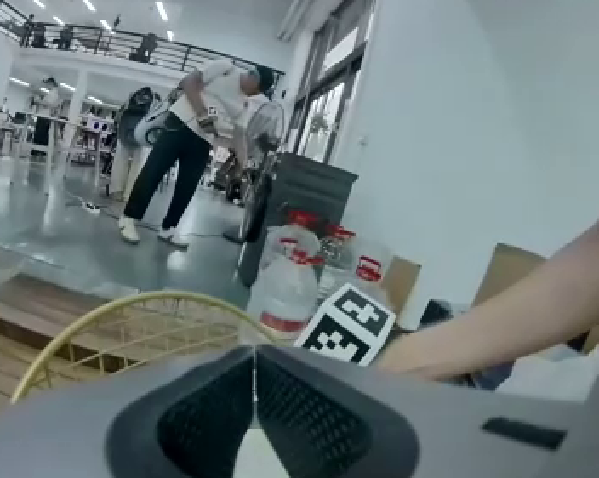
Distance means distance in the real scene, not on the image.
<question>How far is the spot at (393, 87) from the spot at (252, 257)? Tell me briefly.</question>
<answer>approx 5.4 feet</answer>
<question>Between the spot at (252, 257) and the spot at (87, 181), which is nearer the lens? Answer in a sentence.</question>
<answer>The spot at (252, 257) is the nearer one.</answer>
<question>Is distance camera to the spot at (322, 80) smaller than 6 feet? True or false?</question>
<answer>False</answer>
